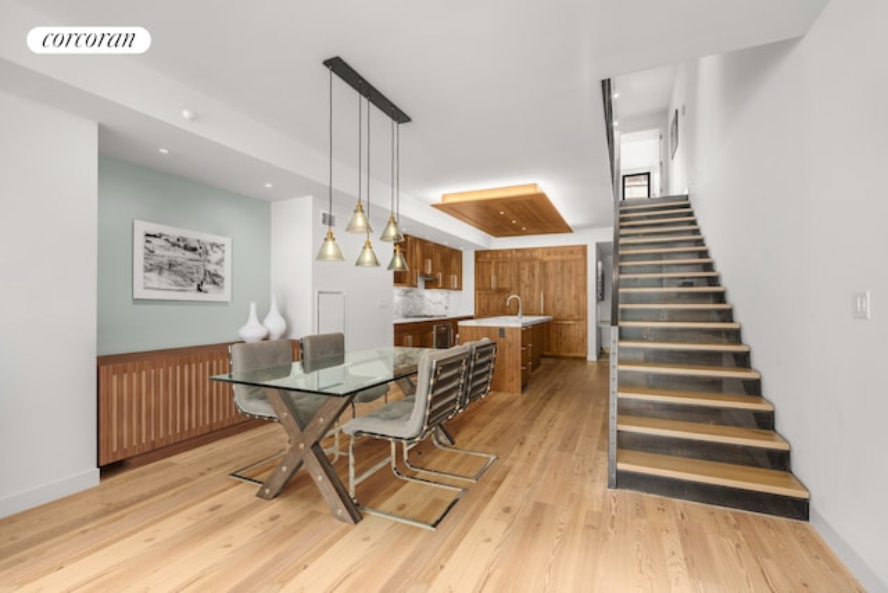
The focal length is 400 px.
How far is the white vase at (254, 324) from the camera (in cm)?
392.6
